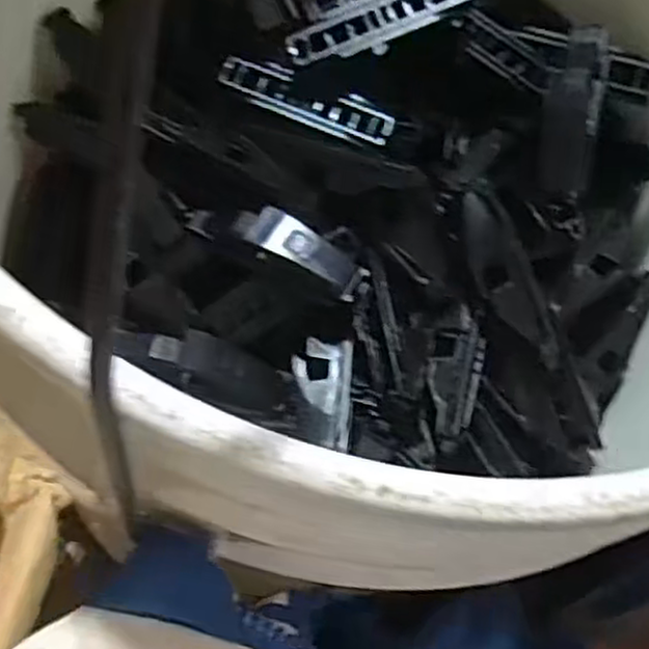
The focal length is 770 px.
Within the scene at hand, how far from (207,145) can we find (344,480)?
20.9 cm

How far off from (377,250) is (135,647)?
190mm

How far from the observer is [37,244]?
0.33 meters

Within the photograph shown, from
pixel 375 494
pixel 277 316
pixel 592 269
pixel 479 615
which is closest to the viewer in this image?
pixel 375 494

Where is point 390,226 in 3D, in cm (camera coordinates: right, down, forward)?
(2.7, -4.0, 31.6)

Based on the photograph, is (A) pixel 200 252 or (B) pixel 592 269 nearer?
(A) pixel 200 252

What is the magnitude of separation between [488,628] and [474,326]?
4.85 inches

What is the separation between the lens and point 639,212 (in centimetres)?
36.1

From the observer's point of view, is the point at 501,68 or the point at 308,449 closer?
the point at 308,449

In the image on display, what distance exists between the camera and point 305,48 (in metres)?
0.31

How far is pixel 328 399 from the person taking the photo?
0.940ft

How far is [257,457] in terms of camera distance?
4.86 inches

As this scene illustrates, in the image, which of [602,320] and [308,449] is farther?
[602,320]

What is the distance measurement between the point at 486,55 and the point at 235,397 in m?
0.17

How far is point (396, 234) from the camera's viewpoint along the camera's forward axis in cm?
31.7

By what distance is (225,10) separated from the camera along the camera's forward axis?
0.34 metres

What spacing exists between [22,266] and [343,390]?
0.473 feet

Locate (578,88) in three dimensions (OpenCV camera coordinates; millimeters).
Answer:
(102, -94, 310)

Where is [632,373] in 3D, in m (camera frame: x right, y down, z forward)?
(0.139, 0.022, 0.342)

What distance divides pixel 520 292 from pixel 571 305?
4.5 centimetres

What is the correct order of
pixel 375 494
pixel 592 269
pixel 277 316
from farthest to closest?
pixel 592 269, pixel 277 316, pixel 375 494

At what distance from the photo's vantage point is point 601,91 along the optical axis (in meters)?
0.32

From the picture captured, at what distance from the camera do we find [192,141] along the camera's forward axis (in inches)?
11.92
